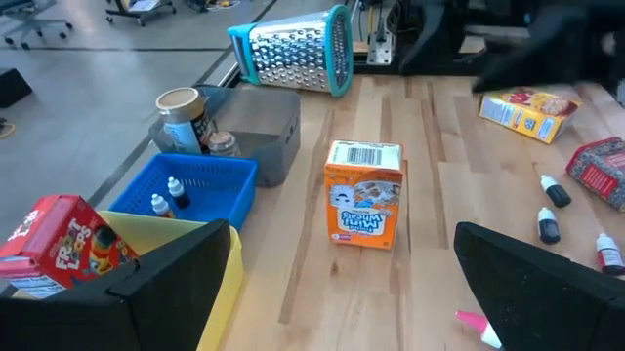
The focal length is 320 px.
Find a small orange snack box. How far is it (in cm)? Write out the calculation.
Pixel: (363, 164)
Endpoints: (325, 189), (399, 197)
Span in pixels = sqrt((399 - 325)^2 + (197 - 189)^2) = 74 px
Actual span: about 7.2 cm
Distance = focal length * actual span / span in pixels = 320 * 7.2 / 74 = 31.1 cm
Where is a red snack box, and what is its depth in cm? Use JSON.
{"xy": [63, 248], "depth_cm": 26.9}
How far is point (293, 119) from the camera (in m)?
0.450
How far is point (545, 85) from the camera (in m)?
0.239
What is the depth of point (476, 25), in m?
0.292
